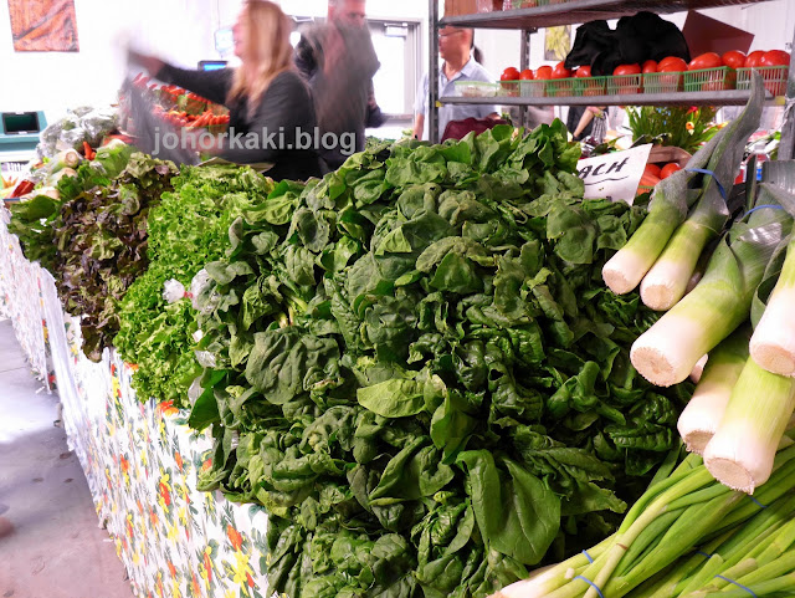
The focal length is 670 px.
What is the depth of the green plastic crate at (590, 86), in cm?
371.5
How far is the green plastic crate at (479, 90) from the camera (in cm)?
455.5
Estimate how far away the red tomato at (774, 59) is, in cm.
296.7
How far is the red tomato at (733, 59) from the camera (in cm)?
308.1
